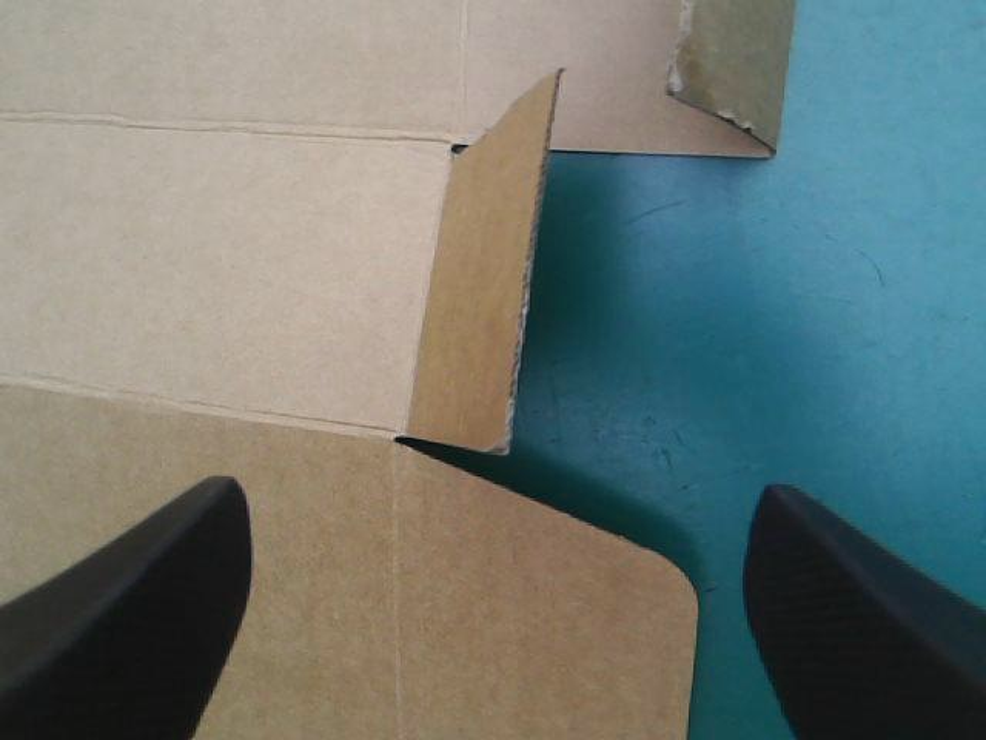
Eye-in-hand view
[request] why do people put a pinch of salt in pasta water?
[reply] It seasons the pasta as it cooks.
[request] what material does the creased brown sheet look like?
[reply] It looks like corrugated cardboard.
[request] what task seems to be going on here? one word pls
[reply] Folding
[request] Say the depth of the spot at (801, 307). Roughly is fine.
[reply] 232mm
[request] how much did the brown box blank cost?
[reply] I can't tell its price from the photo.
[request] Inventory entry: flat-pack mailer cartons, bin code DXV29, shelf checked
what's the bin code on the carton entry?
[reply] Bin code DXV29
